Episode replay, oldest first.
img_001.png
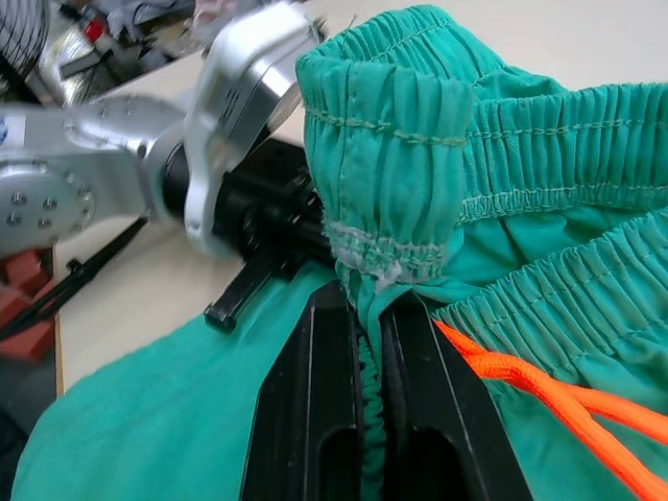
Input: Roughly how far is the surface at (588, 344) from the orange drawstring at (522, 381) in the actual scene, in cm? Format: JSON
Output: {"value_cm": 1.7}
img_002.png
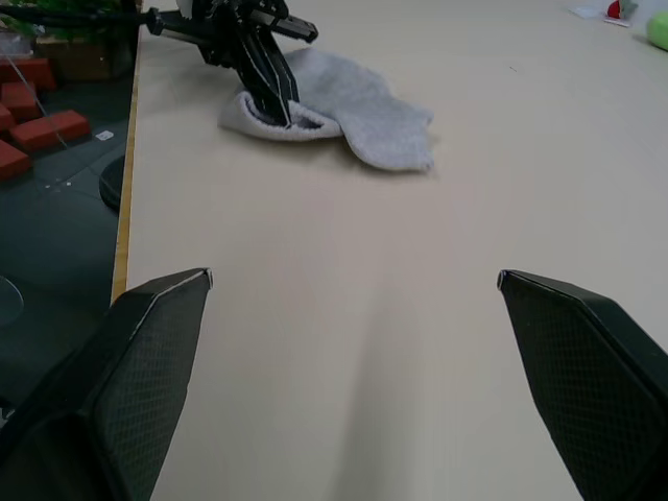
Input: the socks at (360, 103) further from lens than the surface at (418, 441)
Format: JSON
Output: {"value": true}
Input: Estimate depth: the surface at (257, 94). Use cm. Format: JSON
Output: {"value_cm": 27.9}
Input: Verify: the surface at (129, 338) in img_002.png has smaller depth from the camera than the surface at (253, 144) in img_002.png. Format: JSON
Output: {"value": true}
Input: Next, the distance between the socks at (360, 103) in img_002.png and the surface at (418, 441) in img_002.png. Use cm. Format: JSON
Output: {"value_cm": 25.1}
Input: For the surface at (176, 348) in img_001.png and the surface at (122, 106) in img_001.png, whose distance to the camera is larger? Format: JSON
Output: {"value": "surface at (122, 106) in img_001.png"}
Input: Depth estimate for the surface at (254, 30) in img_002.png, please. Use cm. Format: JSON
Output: {"value_cm": 29.0}
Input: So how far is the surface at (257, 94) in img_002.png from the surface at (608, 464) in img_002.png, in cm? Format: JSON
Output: {"value_cm": 27.4}
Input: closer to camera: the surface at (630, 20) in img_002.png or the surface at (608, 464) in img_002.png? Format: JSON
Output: {"value": "surface at (608, 464) in img_002.png"}
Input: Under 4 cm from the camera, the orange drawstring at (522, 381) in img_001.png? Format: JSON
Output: {"value": false}
